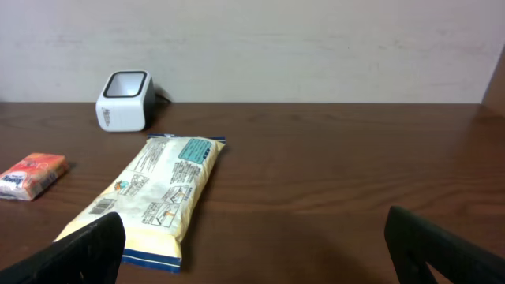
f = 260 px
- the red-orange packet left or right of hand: left
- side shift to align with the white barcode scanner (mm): left by 231
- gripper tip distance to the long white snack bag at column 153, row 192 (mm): 230
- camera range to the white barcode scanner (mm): 465
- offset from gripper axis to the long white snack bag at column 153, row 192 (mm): left by 113, down by 105
